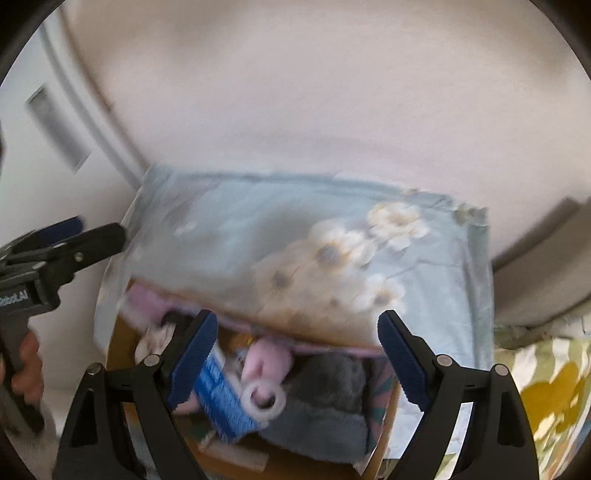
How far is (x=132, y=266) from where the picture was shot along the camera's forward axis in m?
0.347

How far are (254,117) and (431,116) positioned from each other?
26.4 cm

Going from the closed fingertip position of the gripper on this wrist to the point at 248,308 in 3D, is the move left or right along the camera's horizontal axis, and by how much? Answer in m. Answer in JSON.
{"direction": "left", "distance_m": 0.065}

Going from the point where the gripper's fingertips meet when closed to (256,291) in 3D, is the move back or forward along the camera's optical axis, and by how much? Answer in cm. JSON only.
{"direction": "forward", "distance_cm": 18.2}

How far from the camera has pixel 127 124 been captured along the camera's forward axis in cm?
29.7

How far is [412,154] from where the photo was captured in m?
0.309

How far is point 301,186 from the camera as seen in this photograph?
1.216 ft

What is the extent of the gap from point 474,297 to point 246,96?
456 millimetres

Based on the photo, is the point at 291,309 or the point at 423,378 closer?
the point at 423,378

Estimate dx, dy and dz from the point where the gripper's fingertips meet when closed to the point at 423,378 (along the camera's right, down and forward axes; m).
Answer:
(0.047, 0.011, -0.064)

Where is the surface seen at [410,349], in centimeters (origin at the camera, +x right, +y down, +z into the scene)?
(4.9, 4.1, 8.1)

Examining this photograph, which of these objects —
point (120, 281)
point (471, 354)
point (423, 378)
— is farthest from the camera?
point (120, 281)

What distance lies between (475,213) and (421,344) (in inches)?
14.66

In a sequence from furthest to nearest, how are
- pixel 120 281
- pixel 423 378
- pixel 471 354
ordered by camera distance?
pixel 120 281 → pixel 471 354 → pixel 423 378

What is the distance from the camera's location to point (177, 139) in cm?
34.4

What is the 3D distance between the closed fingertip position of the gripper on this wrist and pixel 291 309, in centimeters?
17.2

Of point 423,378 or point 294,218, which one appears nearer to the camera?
point 423,378

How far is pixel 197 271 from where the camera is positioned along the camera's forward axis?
0.332 m

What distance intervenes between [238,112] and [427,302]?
39.9cm

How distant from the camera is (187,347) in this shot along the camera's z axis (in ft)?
0.267

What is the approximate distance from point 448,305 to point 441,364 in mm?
270

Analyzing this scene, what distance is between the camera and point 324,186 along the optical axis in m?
0.366

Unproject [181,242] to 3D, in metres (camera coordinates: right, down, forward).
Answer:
(-0.198, -0.016, 0.358)

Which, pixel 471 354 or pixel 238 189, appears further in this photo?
pixel 238 189

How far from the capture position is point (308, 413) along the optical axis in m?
0.183

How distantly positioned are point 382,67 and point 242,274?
341mm

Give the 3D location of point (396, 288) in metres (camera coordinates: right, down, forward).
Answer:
(0.142, 0.053, 0.294)
